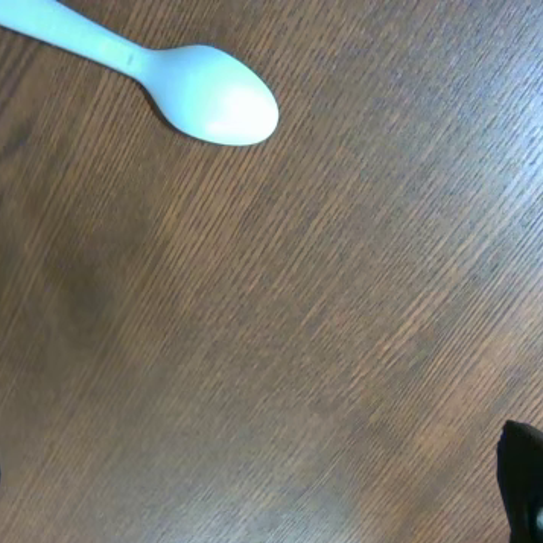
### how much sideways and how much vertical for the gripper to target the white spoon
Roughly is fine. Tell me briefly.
Shift 1 cm left and 5 cm up.

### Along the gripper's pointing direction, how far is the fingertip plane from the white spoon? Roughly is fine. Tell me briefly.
Close to 13 cm.

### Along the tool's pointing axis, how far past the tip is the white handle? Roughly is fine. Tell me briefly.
Estimated 14 cm.

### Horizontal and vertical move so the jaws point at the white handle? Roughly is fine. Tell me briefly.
You'd go 6 cm left and 7 cm up.

